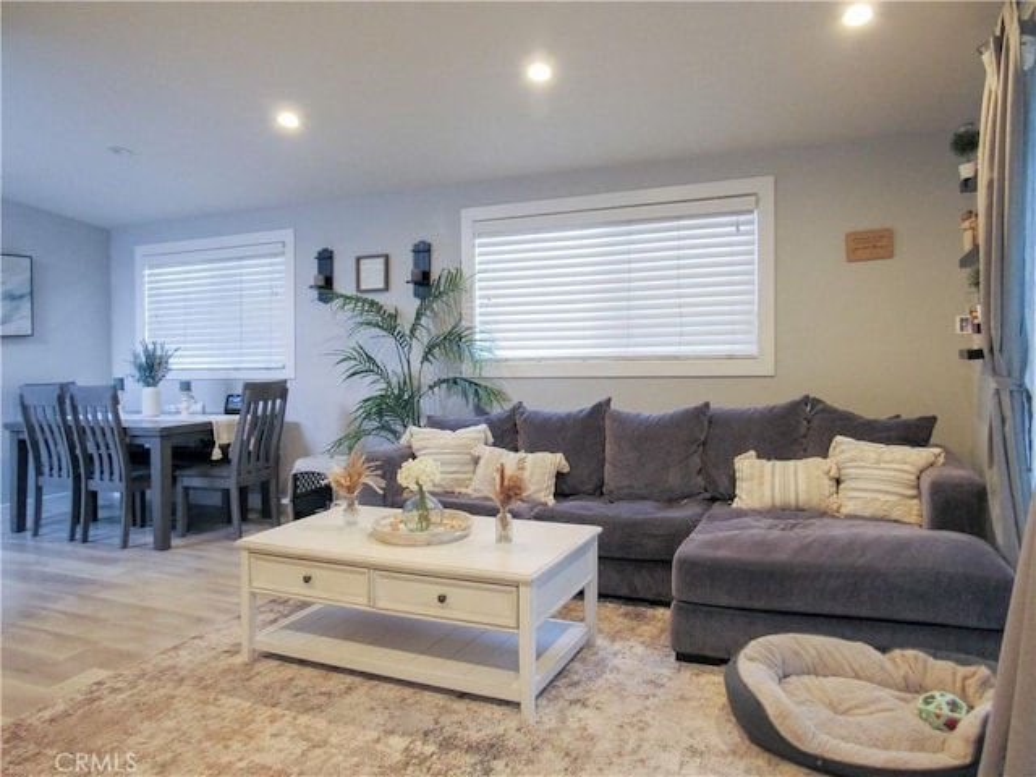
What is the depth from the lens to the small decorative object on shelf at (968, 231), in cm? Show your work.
Edge pixels: (968, 209), (968, 251)
Actual size parallel to the image plane: about 18.2 cm
Apparent size = 251 - 209 = 42 px
Focal length: about 700 px
Depth = focal length * actual size / apparent size = 700 * 18.2 / 42 = 303.3 cm
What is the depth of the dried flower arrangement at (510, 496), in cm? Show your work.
Edge pixels: (504, 462), (500, 542)
Actual size parallel to the image plane: about 29.2 cm
Apparent size = sqrt((504 - 500)^2 + (542 - 462)^2) = 80 px
Depth = focal length * actual size / apparent size = 700 * 29.2 / 80 = 255.5 cm
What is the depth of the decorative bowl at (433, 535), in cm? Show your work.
Edge pixels: (369, 532), (471, 526)
Actual size parallel to the image plane: about 37.8 cm
Apparent size = sqrt((471 - 369)^2 + (532 - 526)^2) = 102 px
Depth = focal length * actual size / apparent size = 700 * 37.8 / 102 = 259.4 cm
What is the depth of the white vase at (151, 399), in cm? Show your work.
Edge pixels: (151, 386), (151, 416)
Actual size parallel to the image plane: about 22.6 cm
Apparent size = 416 - 386 = 30 px
Depth = focal length * actual size / apparent size = 700 * 22.6 / 30 = 527.3 cm
